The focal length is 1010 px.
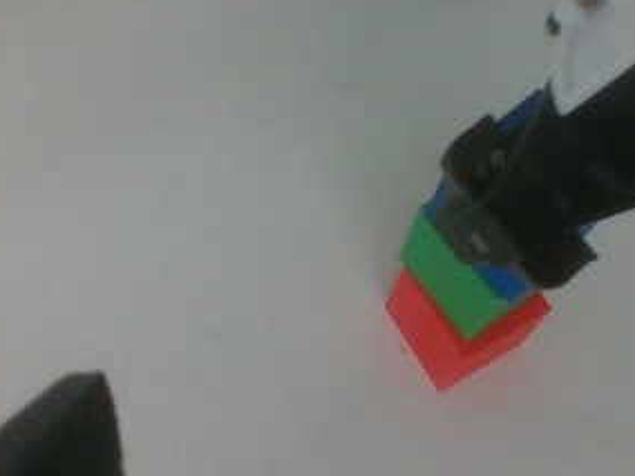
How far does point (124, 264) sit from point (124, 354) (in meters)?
0.047

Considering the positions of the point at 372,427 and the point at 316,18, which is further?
the point at 316,18

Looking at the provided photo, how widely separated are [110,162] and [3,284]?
8.4 centimetres

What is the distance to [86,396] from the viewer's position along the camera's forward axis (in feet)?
0.374

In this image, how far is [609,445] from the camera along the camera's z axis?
47.8cm

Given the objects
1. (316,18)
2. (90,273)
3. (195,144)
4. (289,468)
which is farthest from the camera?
(316,18)

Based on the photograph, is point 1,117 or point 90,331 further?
point 1,117

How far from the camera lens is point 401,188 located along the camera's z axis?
543 millimetres

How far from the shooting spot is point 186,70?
572 mm

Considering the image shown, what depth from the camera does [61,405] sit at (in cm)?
11.0

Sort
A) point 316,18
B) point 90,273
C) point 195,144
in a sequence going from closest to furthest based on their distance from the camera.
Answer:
point 90,273
point 195,144
point 316,18

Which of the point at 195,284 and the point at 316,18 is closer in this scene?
the point at 195,284

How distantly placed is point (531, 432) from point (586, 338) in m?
0.059

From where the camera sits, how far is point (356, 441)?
0.474m

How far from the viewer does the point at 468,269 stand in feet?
1.277

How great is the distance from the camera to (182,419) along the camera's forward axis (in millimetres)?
474

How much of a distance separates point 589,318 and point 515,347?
2.50 inches

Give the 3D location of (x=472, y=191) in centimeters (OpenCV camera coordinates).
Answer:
(5.0, -1.5, 32.3)

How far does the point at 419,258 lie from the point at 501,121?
9.4 cm

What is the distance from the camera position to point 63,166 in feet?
1.753

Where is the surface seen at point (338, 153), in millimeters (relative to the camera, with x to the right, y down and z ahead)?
(12, -46, 552)

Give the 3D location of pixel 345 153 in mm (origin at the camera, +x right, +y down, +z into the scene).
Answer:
(15, -46, 552)

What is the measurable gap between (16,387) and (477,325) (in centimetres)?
21.2
